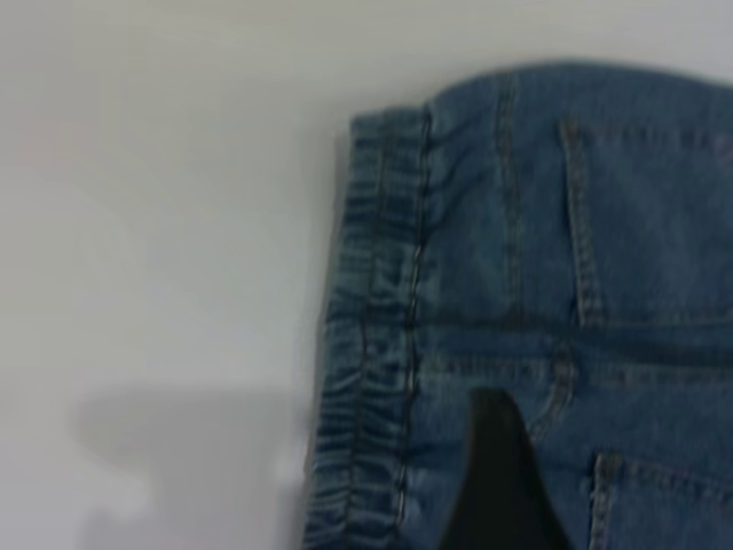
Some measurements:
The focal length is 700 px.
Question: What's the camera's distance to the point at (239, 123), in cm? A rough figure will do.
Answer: 37

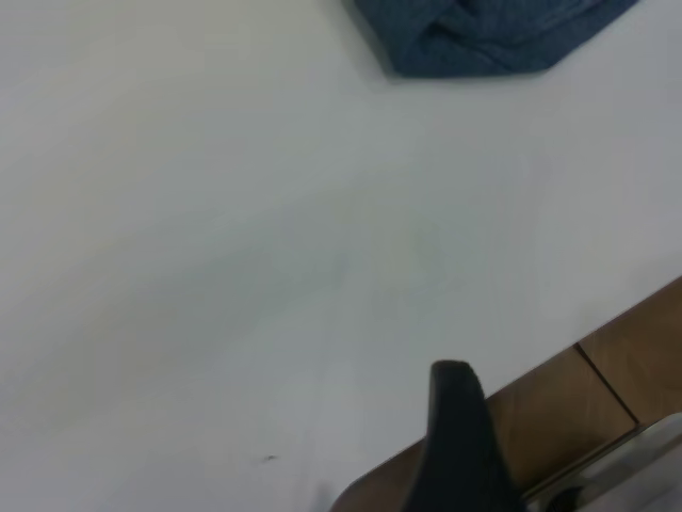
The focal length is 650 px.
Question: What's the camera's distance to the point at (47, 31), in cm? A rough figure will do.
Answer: 46

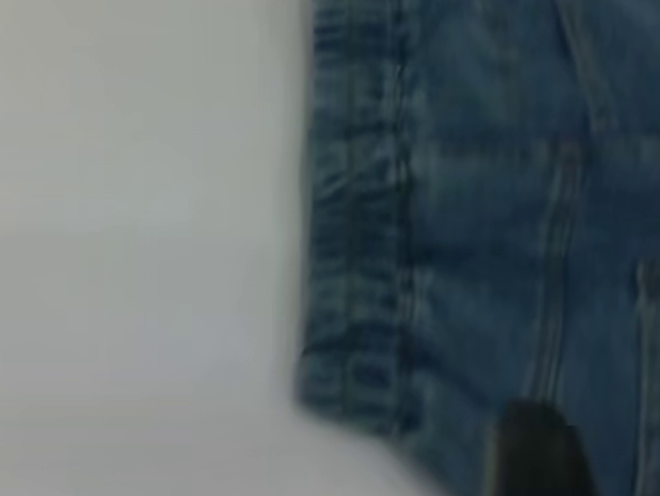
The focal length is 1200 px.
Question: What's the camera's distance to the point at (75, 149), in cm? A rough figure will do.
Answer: 53

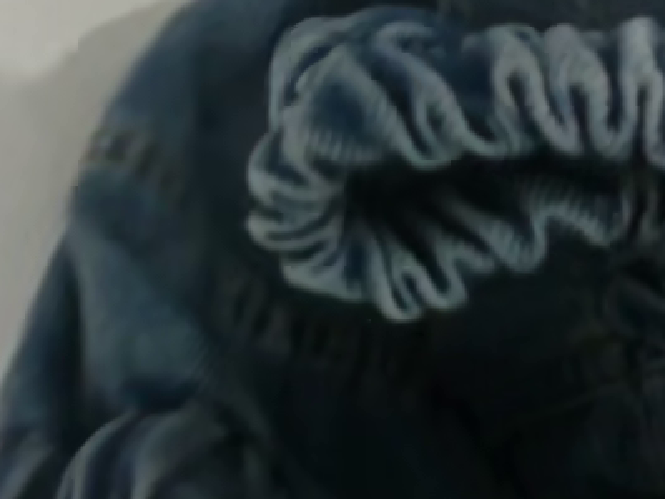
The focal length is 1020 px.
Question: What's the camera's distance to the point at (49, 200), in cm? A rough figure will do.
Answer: 23

